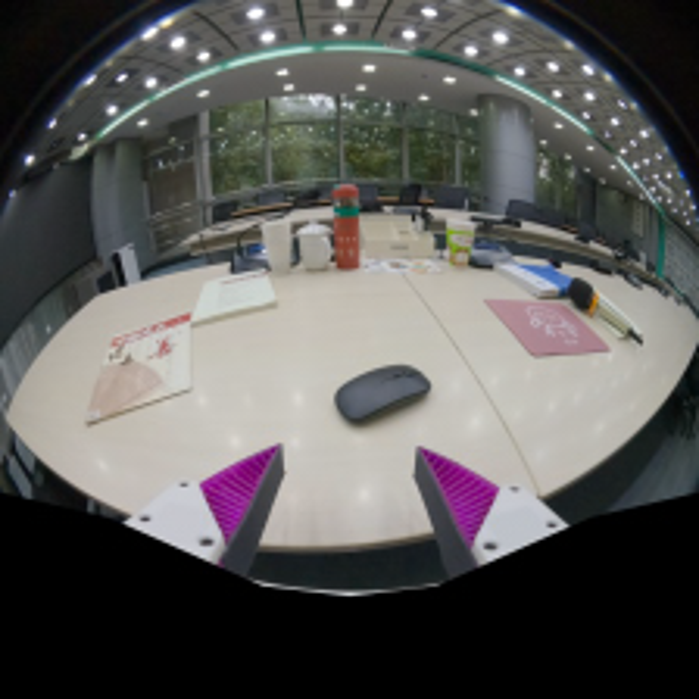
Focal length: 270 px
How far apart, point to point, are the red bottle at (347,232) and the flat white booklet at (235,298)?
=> 0.32 m
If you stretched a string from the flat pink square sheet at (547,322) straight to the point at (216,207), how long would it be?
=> 5.03 m
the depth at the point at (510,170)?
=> 2.92 m
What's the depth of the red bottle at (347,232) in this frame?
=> 0.64 m
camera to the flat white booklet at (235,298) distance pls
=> 0.55 m
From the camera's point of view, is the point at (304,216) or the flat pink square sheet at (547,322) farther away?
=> the point at (304,216)
